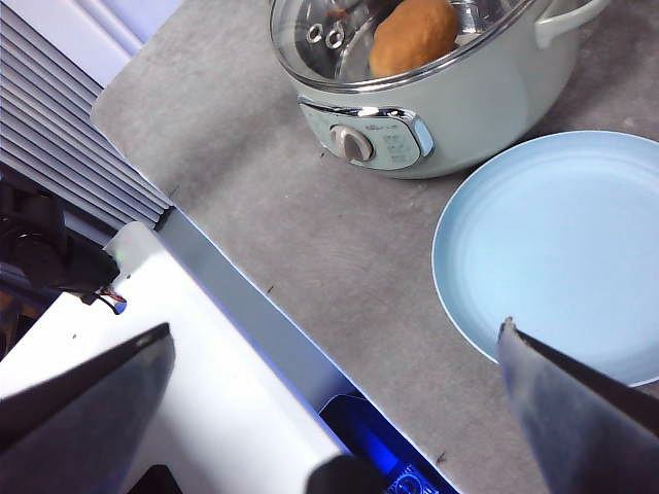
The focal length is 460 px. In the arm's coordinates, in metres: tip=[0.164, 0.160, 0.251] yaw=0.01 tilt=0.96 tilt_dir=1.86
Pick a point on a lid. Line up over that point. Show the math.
Lid: at (321, 36)
Going straight down, the gripper lands at: (462, 448)
Error right in the image ≈ -0.069 m
Error up in the image ≈ 0.343 m
Image right, in the arm's axes = (cos(yaw), sin(yaw)) = (cos(0.01), sin(0.01)) = (1.000, 0.010)
Image up, in the arm's axes = (-sin(yaw), cos(yaw)) = (-0.010, 1.000)
Move = error right · image right + error up · image up = -0.069 · (1.000, 0.010) + 0.343 · (-0.010, 1.000) = (-0.072, 0.342) m
Goal = tip + move = (0.164, 0.160) + (-0.072, 0.342) = (0.092, 0.502) m
Length of the move = √((-0.072)² + 0.342²) = 0.349 m
Lined up to begin with (within 0.02 m)? 0.349 ≥ 0.02, so no
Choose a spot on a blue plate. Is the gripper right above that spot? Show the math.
Blue plate: at (546, 242)
Going straight down, the gripper lands at: (462, 448)
Error right in the image ≈ 0.084 m
Error up in the image ≈ 0.142 m
Image right, in the arm's axes = (cos(yaw), sin(yaw)) = (cos(0.01), sin(0.01)) = (1.000, 0.010)
Image up, in the arm's axes = (-sin(yaw), cos(yaw)) = (-0.010, 1.000)
Move = error right · image right + error up · image up = 0.084 · (1.000, 0.010) + 0.142 · (-0.010, 1.000) = (0.083, 0.143) m
Goal = tip + move = (0.164, 0.160) + (0.083, 0.143) = (0.247, 0.303) m
Length of the move = √(0.083² + 0.143²) = 0.165 m
Lined up (within 0.02 m)? 0.165 ≥ 0.02, so no
